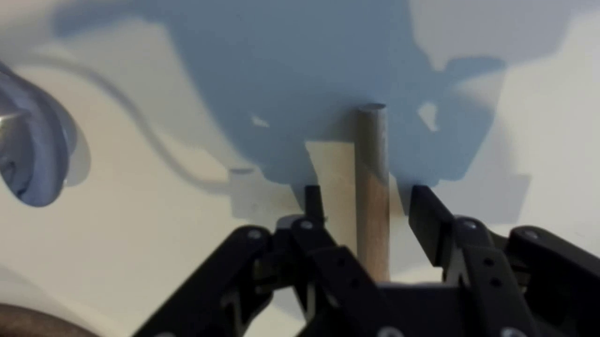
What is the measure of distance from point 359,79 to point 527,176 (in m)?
0.095

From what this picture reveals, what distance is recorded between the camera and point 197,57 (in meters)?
0.144

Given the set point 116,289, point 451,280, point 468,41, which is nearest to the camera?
point 451,280

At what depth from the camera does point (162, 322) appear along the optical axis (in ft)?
0.267

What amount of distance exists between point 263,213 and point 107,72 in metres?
0.095

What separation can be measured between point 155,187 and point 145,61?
60 millimetres

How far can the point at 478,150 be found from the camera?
0.522 feet

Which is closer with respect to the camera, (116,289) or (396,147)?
(396,147)

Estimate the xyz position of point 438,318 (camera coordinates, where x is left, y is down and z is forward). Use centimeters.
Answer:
(-3.3, 3.7, 8.4)

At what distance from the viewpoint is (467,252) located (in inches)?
3.97

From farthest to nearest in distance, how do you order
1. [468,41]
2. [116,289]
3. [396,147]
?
1. [116,289]
2. [396,147]
3. [468,41]

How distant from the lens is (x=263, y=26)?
13.8 centimetres

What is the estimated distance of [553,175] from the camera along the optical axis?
16.5 centimetres

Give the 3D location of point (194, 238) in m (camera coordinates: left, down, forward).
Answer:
(0.057, 0.037, 0.182)

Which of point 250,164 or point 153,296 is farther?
point 153,296

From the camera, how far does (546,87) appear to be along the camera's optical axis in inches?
5.76

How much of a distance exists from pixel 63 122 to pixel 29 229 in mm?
69

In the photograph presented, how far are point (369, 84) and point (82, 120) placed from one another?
0.423ft

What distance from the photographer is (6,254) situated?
18.8 centimetres

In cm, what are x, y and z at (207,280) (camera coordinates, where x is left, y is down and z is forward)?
(2.6, 3.1, 9.5)

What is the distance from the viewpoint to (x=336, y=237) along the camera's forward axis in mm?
181

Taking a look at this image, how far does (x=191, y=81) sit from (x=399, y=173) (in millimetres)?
103

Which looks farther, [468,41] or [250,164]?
[250,164]
